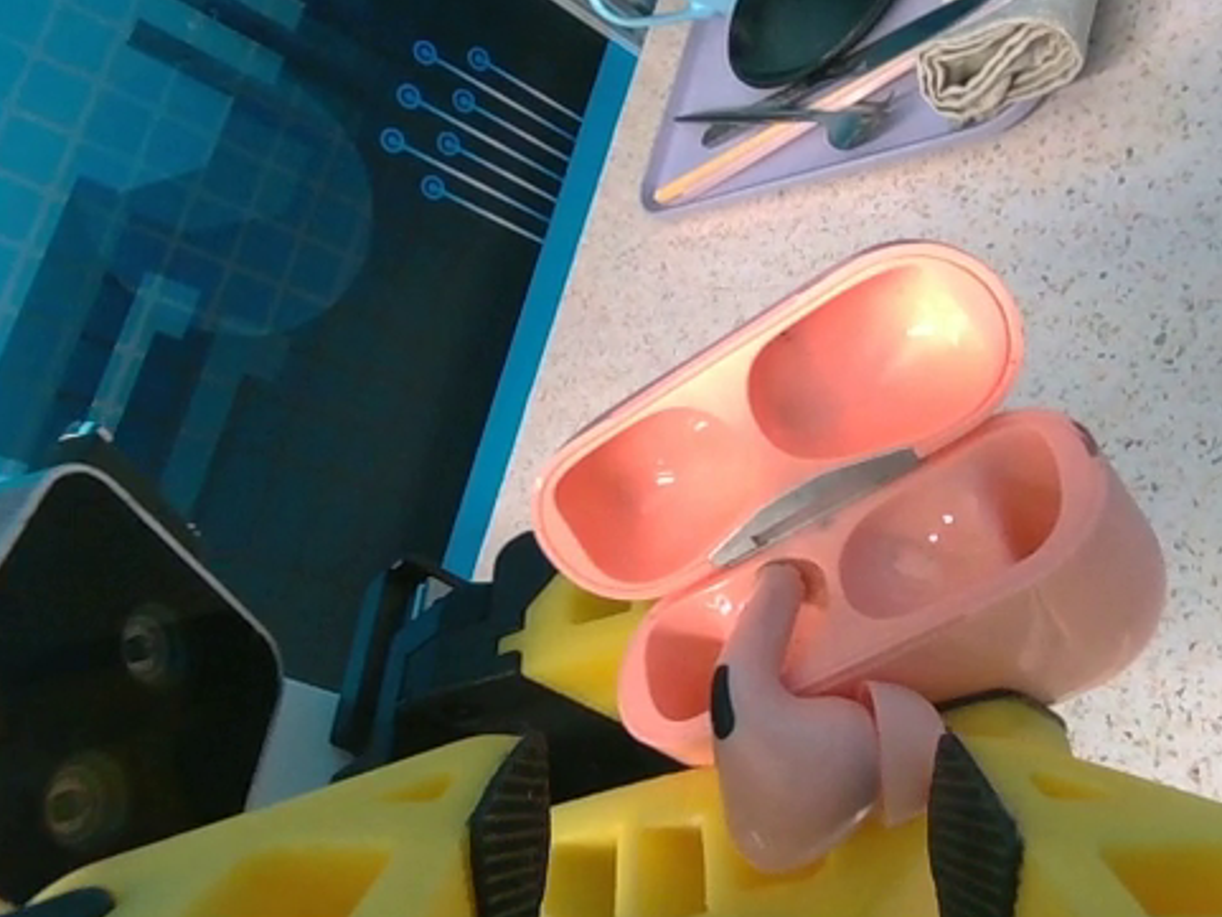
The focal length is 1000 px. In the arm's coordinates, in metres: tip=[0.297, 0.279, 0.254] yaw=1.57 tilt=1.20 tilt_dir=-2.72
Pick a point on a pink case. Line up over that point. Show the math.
Pink case: pixel (976, 557)
Where the gripper would land: (737, 785)
Gap right in the image ≈ 0.020 m
Gap up in the image ≈ 0.022 m
Image right, in the arm's axes = (cos(yaw), sin(yaw)) = (cos(1.57), sin(1.57)) = (0.001, 1.000)
Image up, in the arm's axes = (-sin(yaw), cos(yaw)) = (-1.000, 0.001)
Move = gap right × image right + gap up × image up = 0.020 × (0.001, 1.000) + 0.022 × (-1.000, 0.001) = (-0.022, 0.020) m
Goal = tip + move = (0.297, 0.279) + (-0.022, 0.020) = (0.275, 0.299) m
Distance to move = √((-0.022)² + 0.020²) = 0.030 m
Lined up to begin with (within 0.02 m)? 0.030 ≥ 0.02, so no
